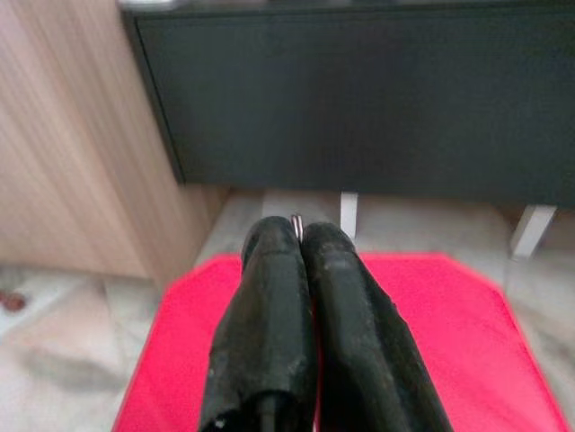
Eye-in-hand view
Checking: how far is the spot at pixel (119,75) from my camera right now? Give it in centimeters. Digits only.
59.1
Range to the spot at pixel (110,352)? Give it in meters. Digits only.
0.751
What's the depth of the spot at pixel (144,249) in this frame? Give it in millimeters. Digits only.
700
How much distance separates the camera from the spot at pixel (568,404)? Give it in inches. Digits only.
24.3
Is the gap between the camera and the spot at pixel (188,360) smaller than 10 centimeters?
No
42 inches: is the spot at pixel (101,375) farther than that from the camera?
No
